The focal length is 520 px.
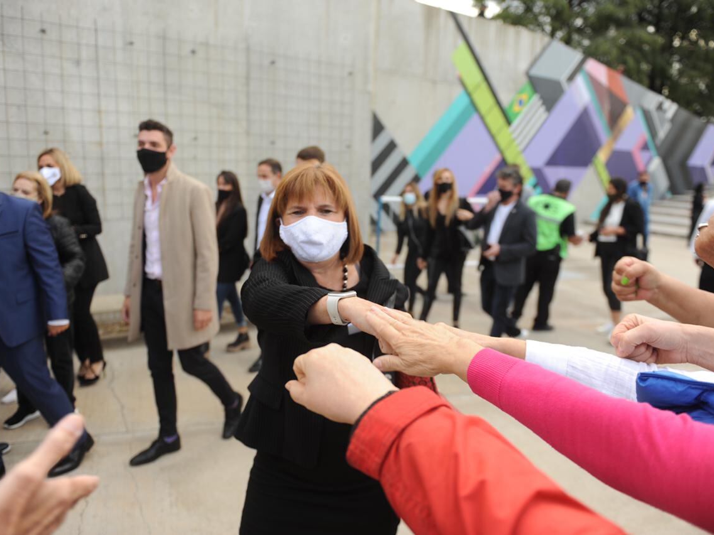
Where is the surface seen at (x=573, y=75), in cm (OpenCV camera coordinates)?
(503, -446, 1204)

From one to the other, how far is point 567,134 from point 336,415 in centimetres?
1289

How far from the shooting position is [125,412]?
11.6 feet

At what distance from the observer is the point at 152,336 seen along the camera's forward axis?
9.93 ft

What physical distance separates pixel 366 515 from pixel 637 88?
15.5 metres

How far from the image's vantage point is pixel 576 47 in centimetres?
1839

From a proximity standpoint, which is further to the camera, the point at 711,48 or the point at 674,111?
the point at 674,111

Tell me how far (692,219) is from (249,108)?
412 inches

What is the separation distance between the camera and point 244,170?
5522 mm

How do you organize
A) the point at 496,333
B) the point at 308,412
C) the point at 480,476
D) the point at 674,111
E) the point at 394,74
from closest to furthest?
the point at 480,476 → the point at 308,412 → the point at 496,333 → the point at 394,74 → the point at 674,111

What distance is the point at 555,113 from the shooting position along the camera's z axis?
38.8ft

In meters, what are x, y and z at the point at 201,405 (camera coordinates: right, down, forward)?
(-1.10, 0.98, 3.66)

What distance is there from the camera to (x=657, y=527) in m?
2.56

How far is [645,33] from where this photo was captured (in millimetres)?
15823

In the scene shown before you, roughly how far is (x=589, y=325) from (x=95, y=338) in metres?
5.03

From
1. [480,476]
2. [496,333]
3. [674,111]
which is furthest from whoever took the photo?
[674,111]

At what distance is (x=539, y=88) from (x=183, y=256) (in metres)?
10.5

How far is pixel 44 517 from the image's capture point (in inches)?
28.8

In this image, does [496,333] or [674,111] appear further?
[674,111]

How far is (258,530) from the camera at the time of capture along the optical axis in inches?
62.1

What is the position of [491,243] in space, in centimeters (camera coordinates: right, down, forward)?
(124, -22, 476)

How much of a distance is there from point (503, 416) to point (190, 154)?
3816 millimetres

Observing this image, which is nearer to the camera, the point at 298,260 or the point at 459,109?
the point at 298,260
